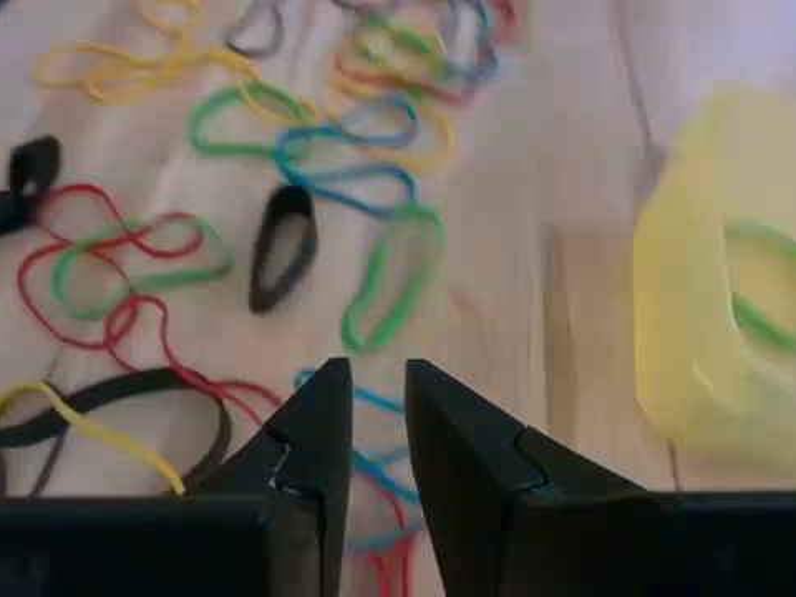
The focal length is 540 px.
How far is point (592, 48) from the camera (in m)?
0.32
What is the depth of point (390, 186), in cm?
25.5
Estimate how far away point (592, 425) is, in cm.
19.7
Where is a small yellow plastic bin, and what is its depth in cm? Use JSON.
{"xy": [770, 166], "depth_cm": 21.6}
